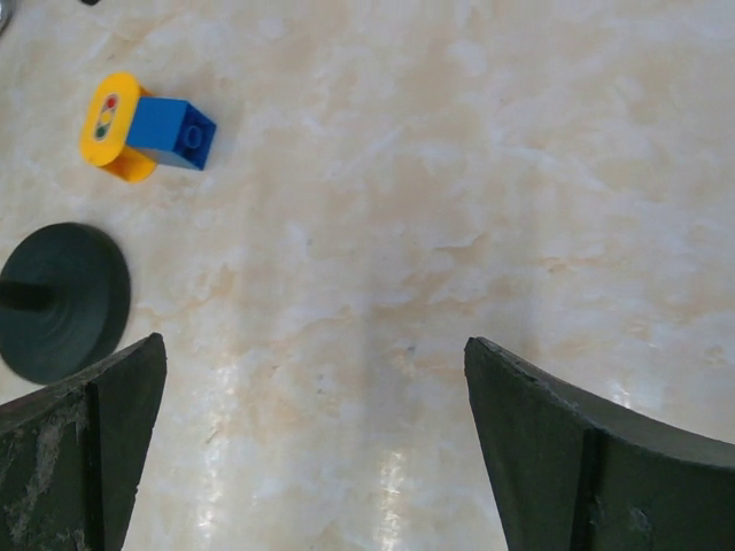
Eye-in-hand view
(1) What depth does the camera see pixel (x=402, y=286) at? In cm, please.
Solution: Approx. 26.2 centimeters.
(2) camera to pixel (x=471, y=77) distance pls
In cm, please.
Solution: Approx. 27.3 centimeters.
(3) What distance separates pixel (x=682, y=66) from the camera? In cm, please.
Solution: Approx. 24.5 centimeters.
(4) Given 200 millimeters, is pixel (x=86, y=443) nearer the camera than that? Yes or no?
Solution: Yes.
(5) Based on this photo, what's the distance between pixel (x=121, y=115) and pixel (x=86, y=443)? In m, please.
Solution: Approx. 0.259 meters.
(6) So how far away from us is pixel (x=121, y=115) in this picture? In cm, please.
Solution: Approx. 29.5 centimeters.
